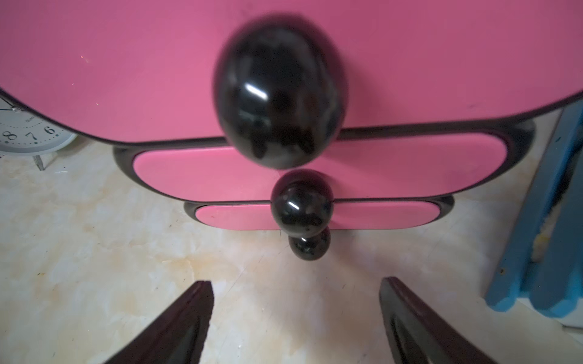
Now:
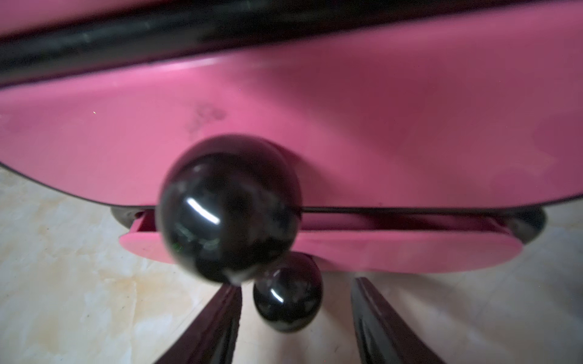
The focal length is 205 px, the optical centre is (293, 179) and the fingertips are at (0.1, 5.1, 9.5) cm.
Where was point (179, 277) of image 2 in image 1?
[225, 253]
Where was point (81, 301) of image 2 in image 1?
[147, 278]
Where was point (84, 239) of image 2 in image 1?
[132, 233]
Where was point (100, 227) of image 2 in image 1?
[144, 222]
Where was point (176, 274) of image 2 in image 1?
[222, 252]
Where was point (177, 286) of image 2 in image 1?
[224, 260]
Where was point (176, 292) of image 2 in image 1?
[225, 264]
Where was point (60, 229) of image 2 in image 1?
[106, 226]
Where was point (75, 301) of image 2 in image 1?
[141, 279]
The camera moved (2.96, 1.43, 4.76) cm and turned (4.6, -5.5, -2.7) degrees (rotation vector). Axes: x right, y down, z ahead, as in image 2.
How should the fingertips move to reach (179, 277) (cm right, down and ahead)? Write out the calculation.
In image 1: (225, 253)
Lens distortion: small
With the camera's turn undone = (225, 253) rotated by (-4.6, 5.5, 2.7) degrees = (241, 267)
Disparity in x = 241 − 179 = 62 px
Pixels from centre = 241 − 293 = -52 px
Depth = (focal length × move right − pixels from centre × move ahead) ÷ disparity = (205 × 2.96 − (-52) × 4.76) ÷ 62 = (606.8 − (-247.52)) ÷ 62 = 854.32 ÷ 62 = 13.8 cm
Right of the camera ≈ -7.7 cm
Down from the camera ≈ 6.2 cm
Offset = (right, down, depth) − fingertips = (-7.7, 6.2, 13.8) − (0.1, 5.1, 9.5) = (-7.8, 1.1, 4.3) cm
Between the fingers? no
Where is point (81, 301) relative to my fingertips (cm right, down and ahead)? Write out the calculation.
In image 1: (147, 278)
Lens distortion: small
With the camera's turn undone = (147, 278) rotated by (-4.6, 5.5, 2.7) degrees = (165, 286)
Disparity in x = 165 − 81 = 84 px
Pixels from centre = 165 − 293 = -128 px
Depth = (focal length × move right − pixels from centre × move ahead) ÷ disparity = (205 × 2.96 − (-128) × 4.76) ÷ 84 = (606.8 − (-609.28)) ÷ 84 = 1216.08 ÷ 84 = 14.5 cm
Right of the camera ≈ -15.1 cm
Down from the camera ≈ 8.1 cm
Offset = (right, down, depth) − fingertips = (-15.1, 8.1, 14.5) − (0.1, 5.1, 9.5) = (-15.2, 3.0, 5.0) cm
Between the fingers? no
